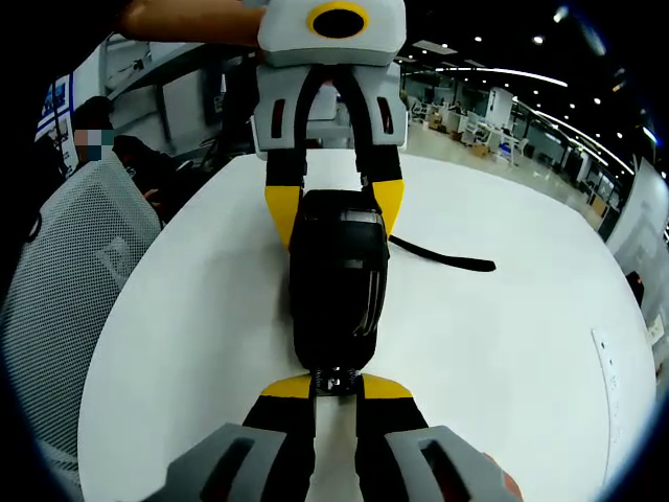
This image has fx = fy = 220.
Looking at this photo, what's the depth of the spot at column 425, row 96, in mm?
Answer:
3894 millimetres
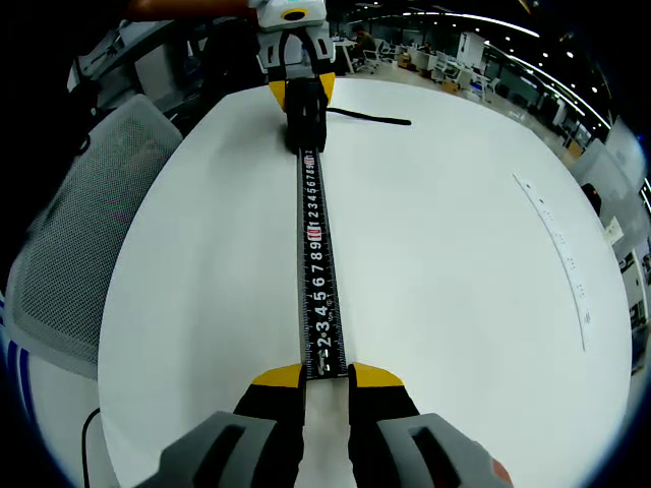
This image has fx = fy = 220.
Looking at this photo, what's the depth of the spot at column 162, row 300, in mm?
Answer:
145 millimetres
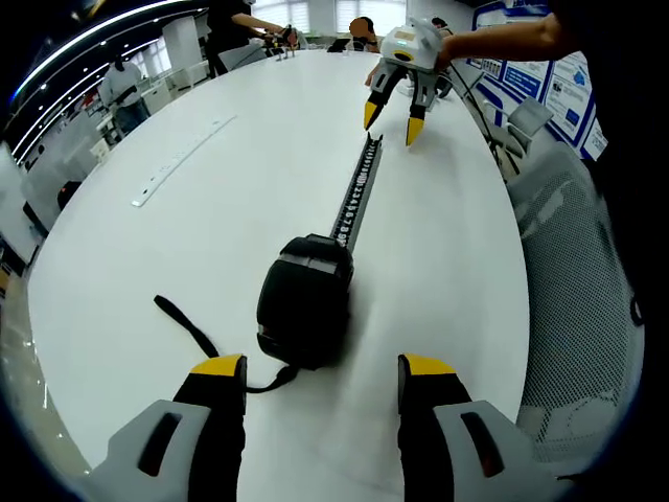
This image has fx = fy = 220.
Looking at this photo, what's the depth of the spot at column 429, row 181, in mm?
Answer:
283 millimetres
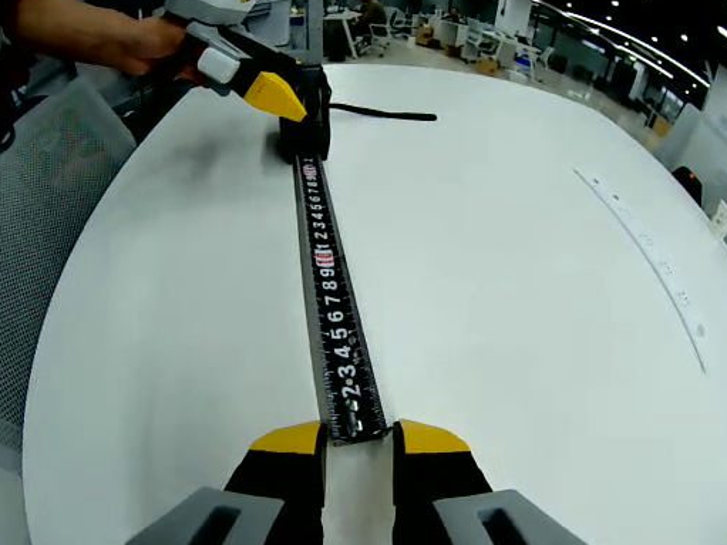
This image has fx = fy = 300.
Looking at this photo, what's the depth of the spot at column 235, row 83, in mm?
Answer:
172 millimetres
